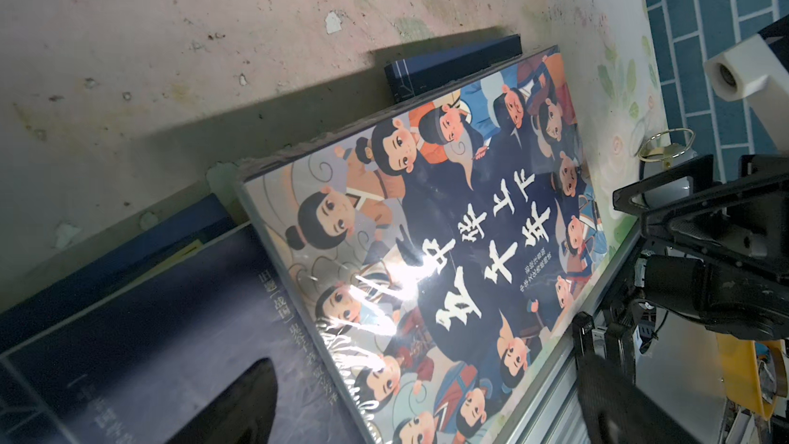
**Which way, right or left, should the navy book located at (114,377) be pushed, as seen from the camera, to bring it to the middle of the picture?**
Right

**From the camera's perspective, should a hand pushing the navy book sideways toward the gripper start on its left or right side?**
Left

